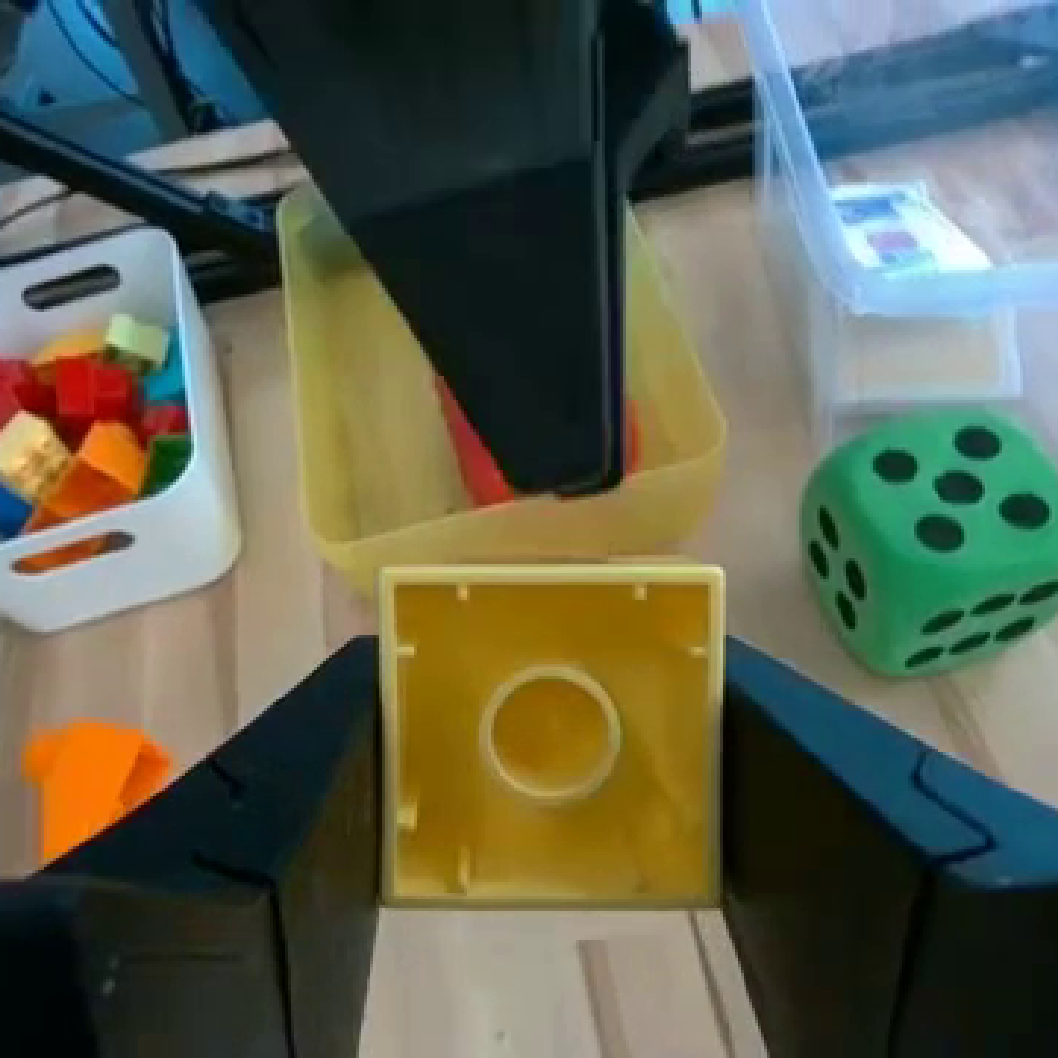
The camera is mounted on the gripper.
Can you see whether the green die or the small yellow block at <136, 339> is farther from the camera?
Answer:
the small yellow block
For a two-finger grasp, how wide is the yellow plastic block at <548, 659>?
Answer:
3.1cm
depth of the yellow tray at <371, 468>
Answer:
50.7cm
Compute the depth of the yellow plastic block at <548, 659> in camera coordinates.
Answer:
8.8cm
